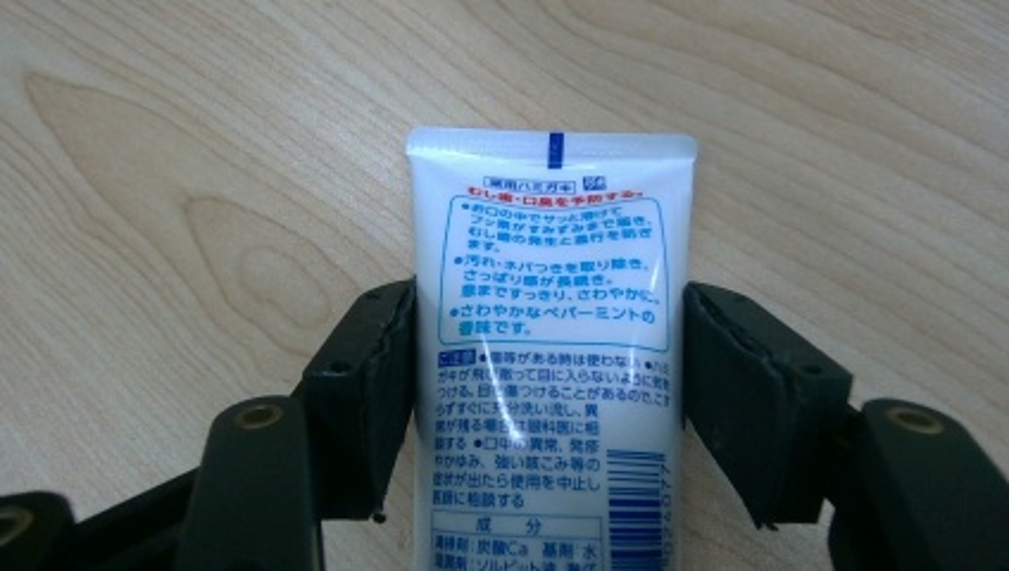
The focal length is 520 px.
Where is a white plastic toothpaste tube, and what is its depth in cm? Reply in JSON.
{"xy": [550, 210], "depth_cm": 8.7}
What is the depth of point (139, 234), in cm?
11.9
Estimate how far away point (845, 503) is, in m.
0.063
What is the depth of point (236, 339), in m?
0.113
